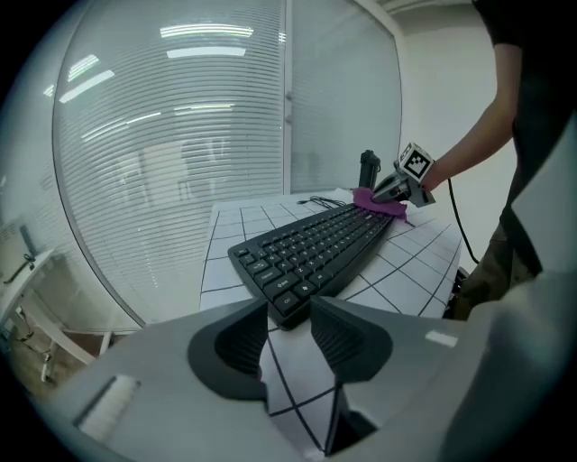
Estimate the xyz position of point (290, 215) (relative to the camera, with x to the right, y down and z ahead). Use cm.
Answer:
(0.5, -4.2, 37.5)

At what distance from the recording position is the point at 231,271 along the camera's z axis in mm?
184

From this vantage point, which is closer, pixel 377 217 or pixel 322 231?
pixel 322 231

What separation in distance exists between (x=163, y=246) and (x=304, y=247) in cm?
66.2

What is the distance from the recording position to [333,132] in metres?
0.593

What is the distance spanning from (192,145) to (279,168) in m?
0.362

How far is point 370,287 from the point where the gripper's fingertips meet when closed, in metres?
0.109

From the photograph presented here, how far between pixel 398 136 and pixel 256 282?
1296 millimetres

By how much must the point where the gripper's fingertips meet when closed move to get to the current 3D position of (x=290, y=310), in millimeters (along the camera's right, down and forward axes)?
(-6, 22, 7)

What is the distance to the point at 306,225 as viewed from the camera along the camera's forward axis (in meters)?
0.266

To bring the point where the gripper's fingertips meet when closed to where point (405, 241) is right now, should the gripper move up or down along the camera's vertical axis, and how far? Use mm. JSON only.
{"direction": "up", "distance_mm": 29}

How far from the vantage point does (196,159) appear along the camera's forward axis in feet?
1.384

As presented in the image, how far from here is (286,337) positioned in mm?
105

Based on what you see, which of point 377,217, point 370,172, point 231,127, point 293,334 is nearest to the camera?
point 293,334

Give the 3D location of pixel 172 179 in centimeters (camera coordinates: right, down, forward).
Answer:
(-44.4, -19.7, 40.9)

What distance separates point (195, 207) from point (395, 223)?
2.348 feet

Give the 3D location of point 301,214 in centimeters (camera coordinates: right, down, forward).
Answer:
(3.6, -4.6, 38.2)

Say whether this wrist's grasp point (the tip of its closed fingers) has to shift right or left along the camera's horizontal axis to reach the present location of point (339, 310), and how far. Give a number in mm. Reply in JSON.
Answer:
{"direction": "right", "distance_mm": 21}

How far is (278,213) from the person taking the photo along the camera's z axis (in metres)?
0.388

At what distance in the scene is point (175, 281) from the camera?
577 mm

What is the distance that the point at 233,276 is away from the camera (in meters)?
0.175

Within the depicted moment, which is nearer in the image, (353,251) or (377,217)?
(353,251)

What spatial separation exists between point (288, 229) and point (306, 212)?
161 millimetres

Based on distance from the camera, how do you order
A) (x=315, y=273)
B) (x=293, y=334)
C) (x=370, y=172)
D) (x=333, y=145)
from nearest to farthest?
(x=293, y=334) → (x=315, y=273) → (x=370, y=172) → (x=333, y=145)

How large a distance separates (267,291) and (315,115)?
73.9 centimetres

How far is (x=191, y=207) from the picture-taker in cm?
48.7

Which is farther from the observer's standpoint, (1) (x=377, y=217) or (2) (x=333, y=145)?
(2) (x=333, y=145)
